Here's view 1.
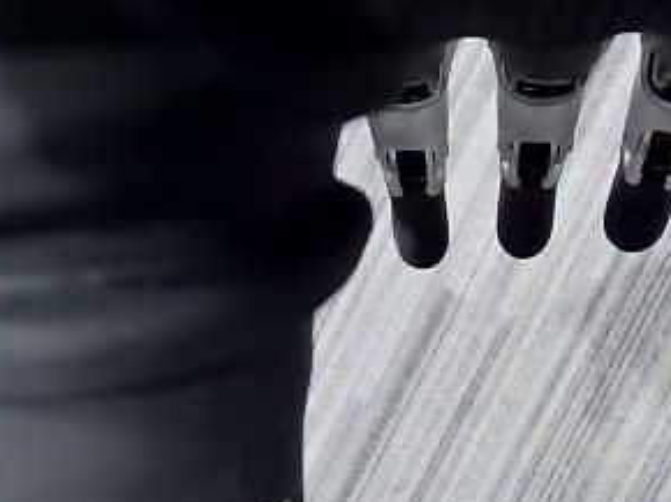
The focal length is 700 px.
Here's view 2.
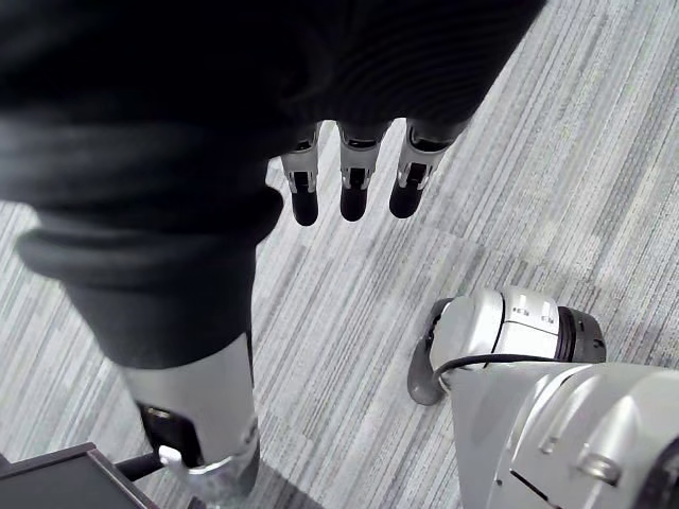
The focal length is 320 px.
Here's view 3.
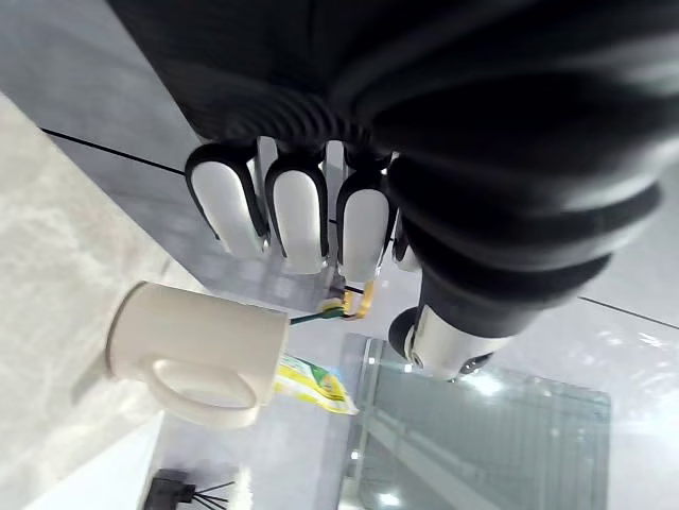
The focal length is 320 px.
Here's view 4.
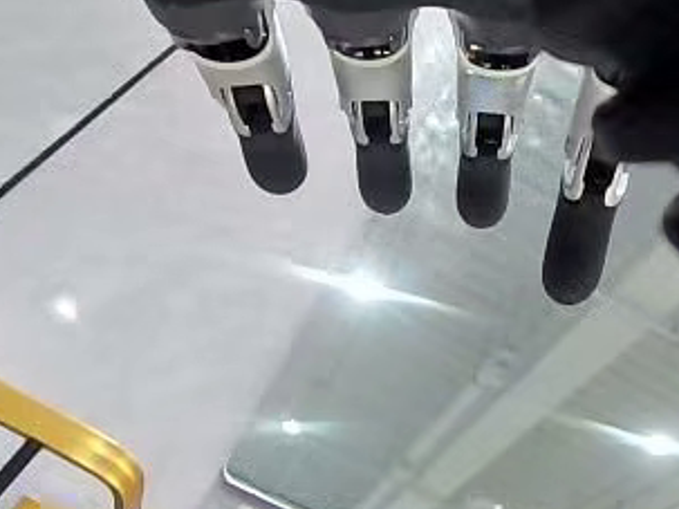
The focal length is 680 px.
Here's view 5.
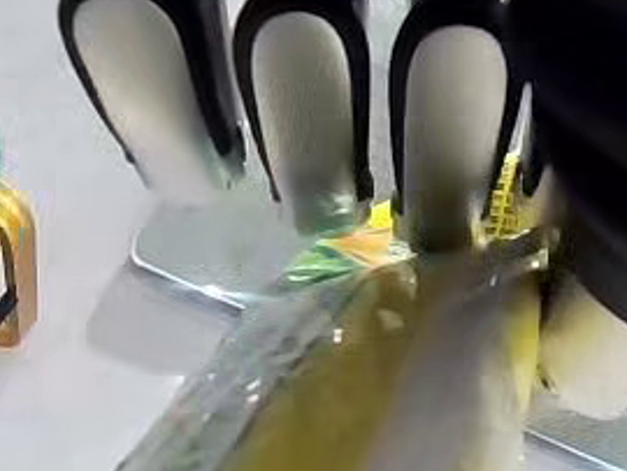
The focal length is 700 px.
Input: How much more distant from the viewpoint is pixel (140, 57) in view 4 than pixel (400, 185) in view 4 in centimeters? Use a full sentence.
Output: Compared with pixel (400, 185) in view 4, pixel (140, 57) in view 4 is farther from the lens by 42.2 centimetres.
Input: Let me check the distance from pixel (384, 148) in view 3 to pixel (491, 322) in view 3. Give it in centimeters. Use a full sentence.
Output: The actual distance between pixel (384, 148) in view 3 and pixel (491, 322) in view 3 is close to 5.3 centimetres.
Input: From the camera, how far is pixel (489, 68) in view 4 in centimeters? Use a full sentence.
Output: Measured from the camera, pixel (489, 68) in view 4 is 14.3 centimetres away.
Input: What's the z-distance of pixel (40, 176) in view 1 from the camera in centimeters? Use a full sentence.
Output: Relative to the camera, pixel (40, 176) in view 1 sits at a depth of 5.3 centimetres.
